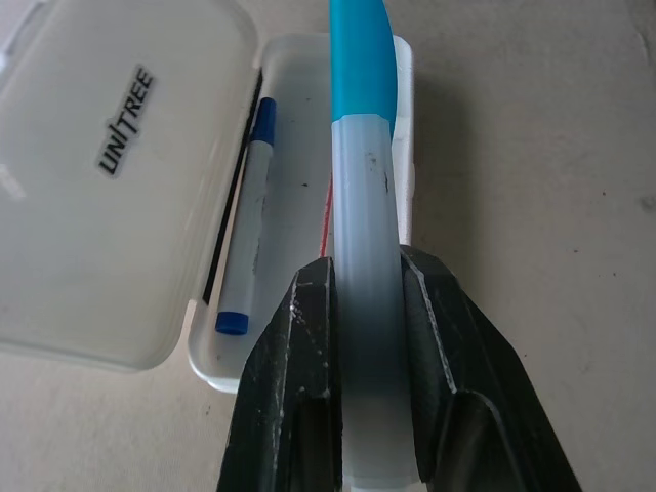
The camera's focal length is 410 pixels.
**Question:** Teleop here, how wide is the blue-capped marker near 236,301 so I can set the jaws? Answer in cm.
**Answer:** 1.2 cm

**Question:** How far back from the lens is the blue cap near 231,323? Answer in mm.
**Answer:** The depth is 163 mm.

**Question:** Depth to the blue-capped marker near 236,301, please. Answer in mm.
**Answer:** Estimated at 166 mm.

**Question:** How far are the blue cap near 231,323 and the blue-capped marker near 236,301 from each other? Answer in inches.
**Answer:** My estimate is 0.4 in.

